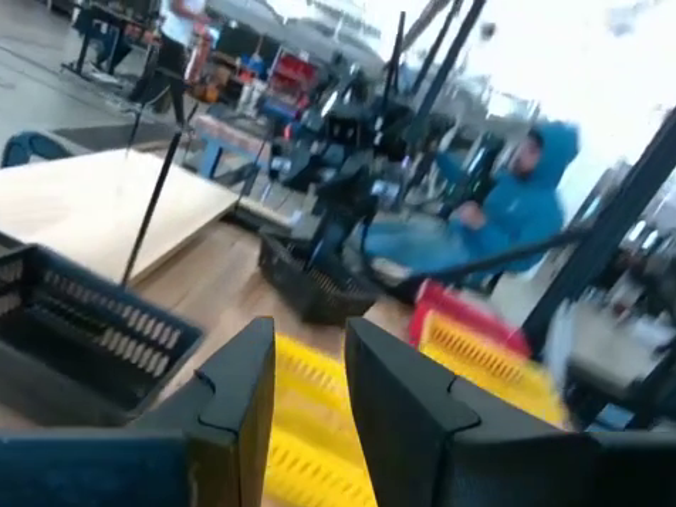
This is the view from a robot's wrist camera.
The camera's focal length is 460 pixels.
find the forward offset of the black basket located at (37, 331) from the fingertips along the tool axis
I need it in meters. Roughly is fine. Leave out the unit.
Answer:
0.21
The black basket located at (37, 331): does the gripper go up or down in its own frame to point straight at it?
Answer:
down
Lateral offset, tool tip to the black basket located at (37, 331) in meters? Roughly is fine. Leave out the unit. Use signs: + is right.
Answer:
-0.19
